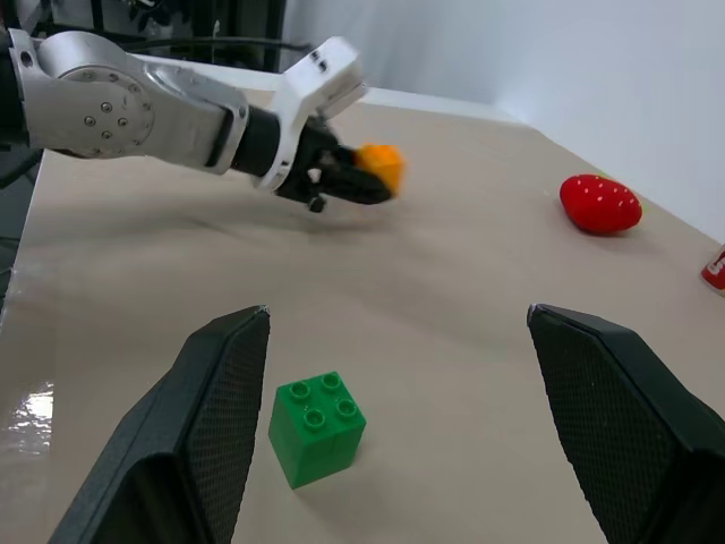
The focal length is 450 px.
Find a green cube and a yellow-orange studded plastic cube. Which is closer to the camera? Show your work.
Green cube: pixel (318, 422), depth ≈ 18.6 cm
Yellow-orange studded plastic cube: pixel (383, 161), depth ≈ 37.1 cm
Comparison: 18.6 < 37.1
Closer: green cube
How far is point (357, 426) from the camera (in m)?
0.189
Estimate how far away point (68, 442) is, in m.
0.191
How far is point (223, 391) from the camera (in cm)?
7.2
